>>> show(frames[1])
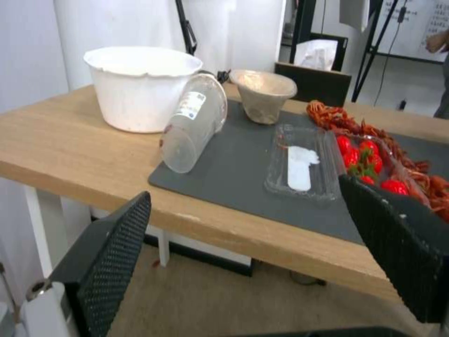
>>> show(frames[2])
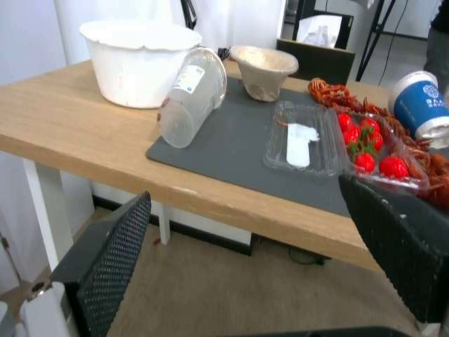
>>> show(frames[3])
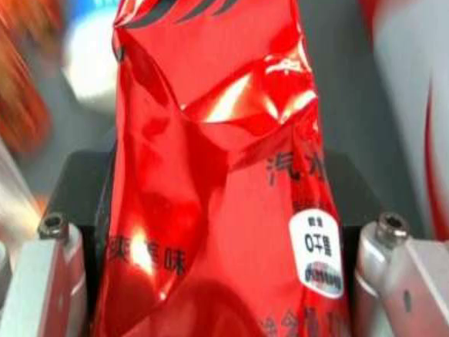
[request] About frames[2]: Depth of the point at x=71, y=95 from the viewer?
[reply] 0.452 meters
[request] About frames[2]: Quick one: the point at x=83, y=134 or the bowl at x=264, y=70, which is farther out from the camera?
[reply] The bowl at x=264, y=70
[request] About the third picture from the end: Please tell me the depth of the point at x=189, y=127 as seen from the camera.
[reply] 0.324 meters
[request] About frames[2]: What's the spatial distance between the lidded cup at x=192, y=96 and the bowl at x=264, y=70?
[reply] 0.183 meters
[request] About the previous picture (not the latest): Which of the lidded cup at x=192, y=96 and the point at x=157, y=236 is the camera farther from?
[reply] The point at x=157, y=236
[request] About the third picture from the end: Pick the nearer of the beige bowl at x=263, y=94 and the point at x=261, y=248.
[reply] The point at x=261, y=248
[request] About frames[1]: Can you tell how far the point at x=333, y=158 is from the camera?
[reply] 0.375 meters
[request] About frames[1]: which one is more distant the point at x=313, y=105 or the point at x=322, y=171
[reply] The point at x=313, y=105
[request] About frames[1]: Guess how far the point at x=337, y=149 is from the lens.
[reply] 0.380 meters
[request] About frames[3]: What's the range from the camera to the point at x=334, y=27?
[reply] 0.305 meters
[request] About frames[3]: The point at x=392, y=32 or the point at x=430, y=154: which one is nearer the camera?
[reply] The point at x=430, y=154
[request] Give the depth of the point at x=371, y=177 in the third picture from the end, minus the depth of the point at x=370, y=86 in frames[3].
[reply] 0.083 meters
